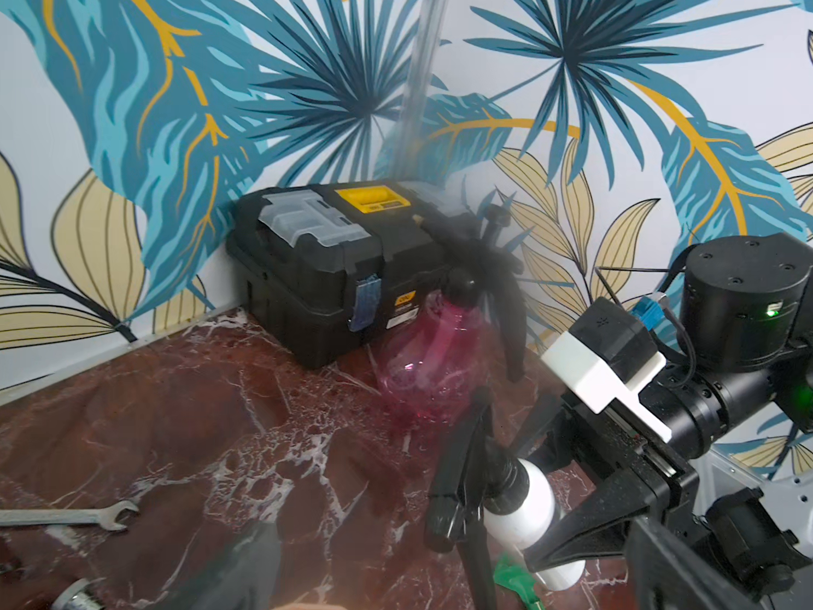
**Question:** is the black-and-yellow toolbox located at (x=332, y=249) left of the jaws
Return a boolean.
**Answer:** True

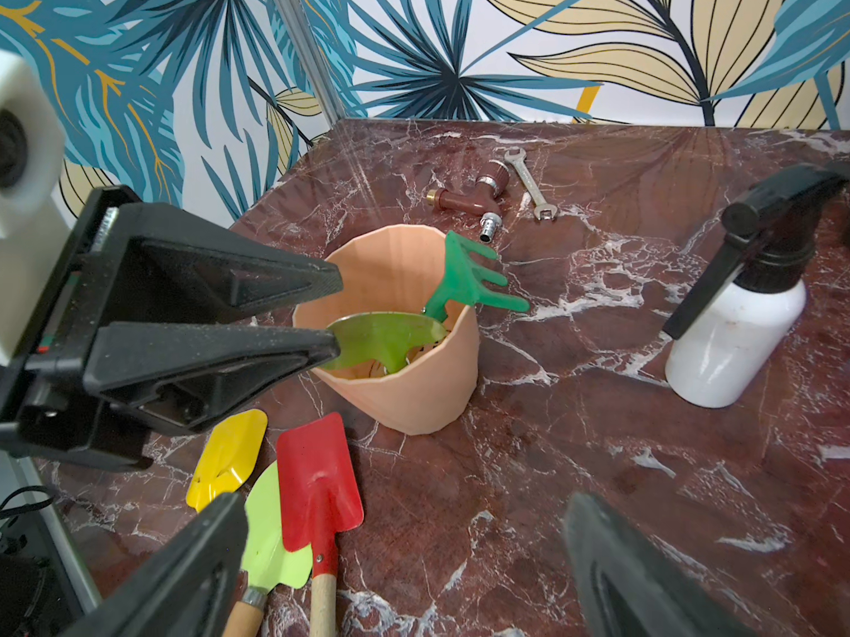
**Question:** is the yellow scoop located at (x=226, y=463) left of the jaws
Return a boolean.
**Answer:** True

